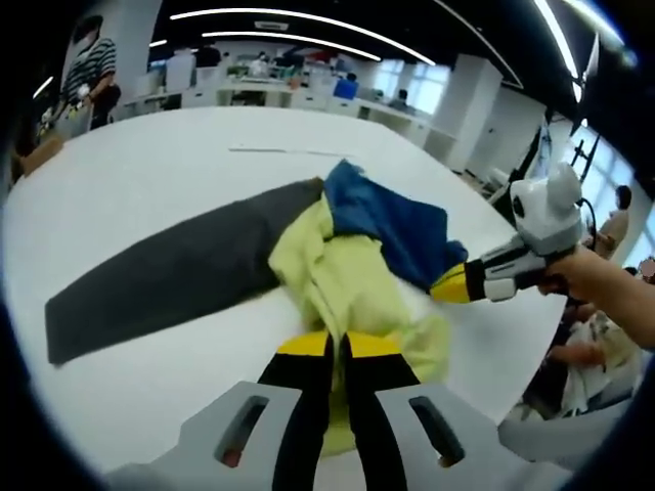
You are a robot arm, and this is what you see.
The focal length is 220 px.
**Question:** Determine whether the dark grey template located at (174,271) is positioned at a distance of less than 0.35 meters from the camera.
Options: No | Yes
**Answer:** Yes

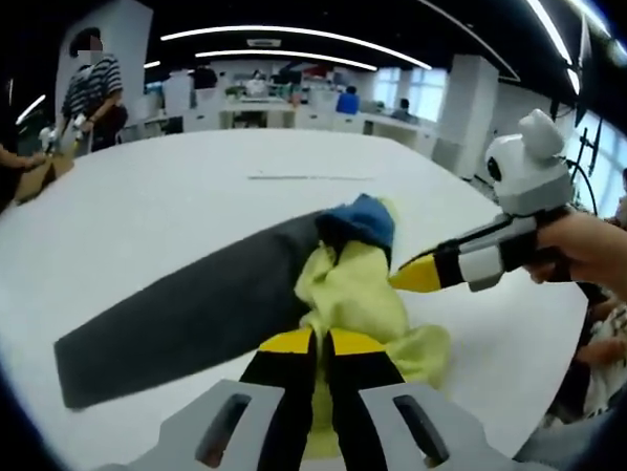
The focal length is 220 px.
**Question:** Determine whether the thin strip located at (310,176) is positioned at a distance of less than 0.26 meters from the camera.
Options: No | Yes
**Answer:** No

